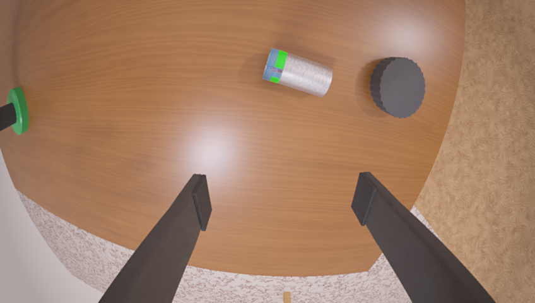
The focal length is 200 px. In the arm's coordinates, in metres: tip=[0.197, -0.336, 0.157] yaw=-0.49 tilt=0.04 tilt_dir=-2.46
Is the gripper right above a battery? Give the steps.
Battery: at (298, 72)
Where the gripper would land: (276, 130)
Error right in the picture ≈ 0.013 m
Error up in the picture ≈ 0.054 m
Picture right, in the arm's axes = (cos(yaw), sin(yaw)) = (cos(-0.49), sin(-0.49)) = (0.882, -0.471)
Picture up, in the arm's axes = (-sin(yaw), cos(yaw)) = (0.471, 0.882)
Move = error right × picture right + error up × picture up = 0.013 × (0.882, -0.471) + 0.054 × (0.471, 0.882) = (0.037, 0.042) m
Goal = tip + move = (0.197, -0.336) + (0.037, 0.042) = (0.234, -0.294) m
Length of the move = √(0.037² + 0.042²) = 0.056 m
Lined up (within 0.02 m)? 0.056 ≥ 0.02, so no
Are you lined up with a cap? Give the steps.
Cap: at (397, 86)
Where the gripper would land: (276, 130)
Error right in the picture ≈ 0.107 m
Error up in the picture ≈ 0.050 m
Picture right, in the arm's axes = (cos(yaw), sin(yaw)) = (cos(-0.49), sin(-0.49)) = (0.882, -0.471)
Picture up, in the arm's axes = (-sin(yaw), cos(yaw)) = (0.471, 0.882)
Move = error right × picture right + error up × picture up = 0.107 × (0.882, -0.471) + 0.050 × (0.471, 0.882) = (0.118, -0.006) m
Goal = tip + move = (0.197, -0.336) + (0.118, -0.006) = (0.315, -0.342) m
Length of the move = √(0.118² + (-0.006)²) = 0.118 m
Lined up (within 0.02 m)? 0.118 ≥ 0.02, so no
